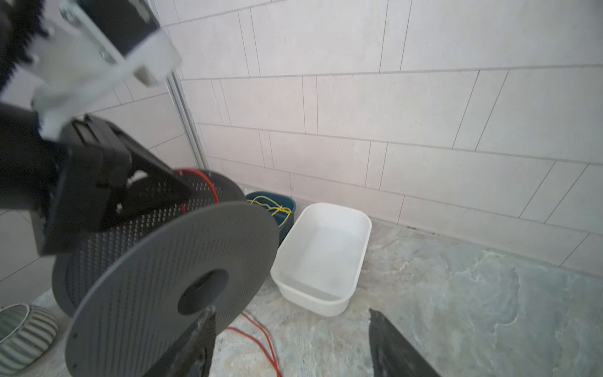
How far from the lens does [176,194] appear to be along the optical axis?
0.662 ft

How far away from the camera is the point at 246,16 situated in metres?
0.492

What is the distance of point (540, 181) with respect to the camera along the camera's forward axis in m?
0.387

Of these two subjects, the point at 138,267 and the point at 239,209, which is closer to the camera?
the point at 138,267

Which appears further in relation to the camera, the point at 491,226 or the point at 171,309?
the point at 491,226

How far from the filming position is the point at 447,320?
36.6 cm

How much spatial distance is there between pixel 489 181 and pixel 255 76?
582 mm

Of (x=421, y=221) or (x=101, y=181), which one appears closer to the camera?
(x=101, y=181)

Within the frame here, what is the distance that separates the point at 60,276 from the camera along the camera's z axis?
0.166m

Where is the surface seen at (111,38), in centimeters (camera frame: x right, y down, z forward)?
(-9.9, -8.6, 11.8)

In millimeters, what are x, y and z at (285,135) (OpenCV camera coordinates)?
(-16, -183, 616)

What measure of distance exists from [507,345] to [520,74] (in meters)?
0.397

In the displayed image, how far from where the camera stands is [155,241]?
14.3 cm

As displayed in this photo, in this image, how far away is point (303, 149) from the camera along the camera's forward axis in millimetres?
608

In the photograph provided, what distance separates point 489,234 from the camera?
0.477 meters

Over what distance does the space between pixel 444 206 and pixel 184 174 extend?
0.549 m

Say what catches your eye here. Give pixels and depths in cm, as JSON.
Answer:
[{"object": "grey perforated spool", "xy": [170, 271], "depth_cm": 16.3}]

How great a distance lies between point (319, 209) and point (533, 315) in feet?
1.378
